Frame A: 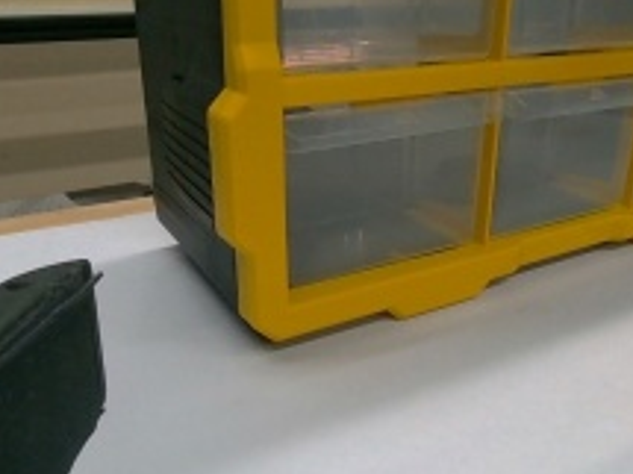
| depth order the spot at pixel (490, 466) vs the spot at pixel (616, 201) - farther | spot at pixel (616, 201) |
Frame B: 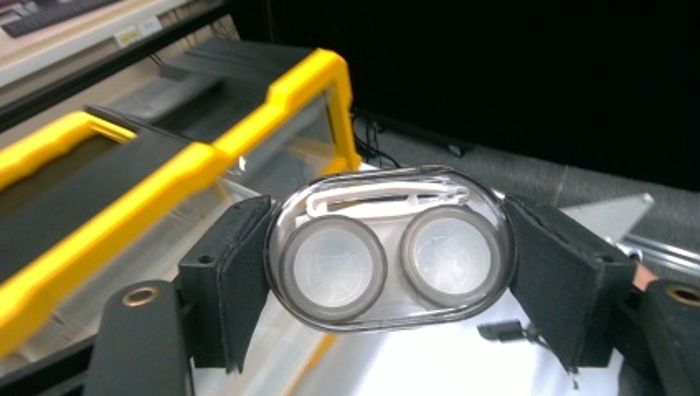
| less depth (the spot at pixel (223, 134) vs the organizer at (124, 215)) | organizer at (124, 215) |
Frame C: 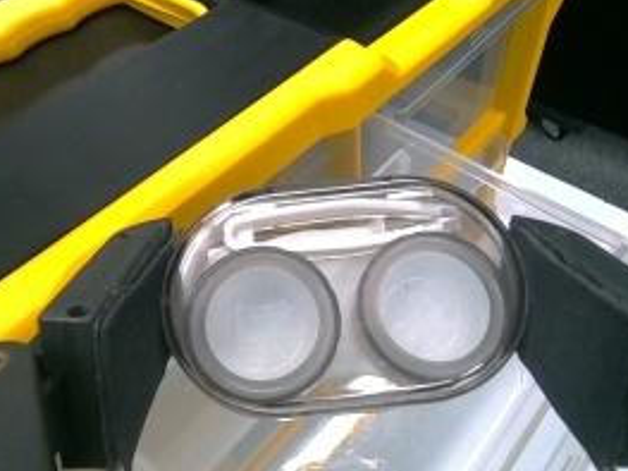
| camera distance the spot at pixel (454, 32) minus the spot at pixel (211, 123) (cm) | 3.8 |
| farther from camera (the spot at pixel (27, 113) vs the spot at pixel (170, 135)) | spot at pixel (27, 113) |
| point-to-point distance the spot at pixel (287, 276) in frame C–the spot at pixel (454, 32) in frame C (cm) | 12.3 |
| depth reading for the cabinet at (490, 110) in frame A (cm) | 30.1 |
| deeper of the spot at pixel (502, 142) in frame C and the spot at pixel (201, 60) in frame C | spot at pixel (502, 142) in frame C |
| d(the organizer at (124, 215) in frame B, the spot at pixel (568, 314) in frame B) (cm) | 18.9 |
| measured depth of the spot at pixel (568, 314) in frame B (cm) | 7.4 |
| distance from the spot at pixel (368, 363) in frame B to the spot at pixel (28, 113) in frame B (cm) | 96.2 |
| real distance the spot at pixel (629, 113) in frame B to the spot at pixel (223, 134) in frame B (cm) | 127.8 |
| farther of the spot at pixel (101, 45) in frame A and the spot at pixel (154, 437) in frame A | spot at pixel (101, 45) in frame A |
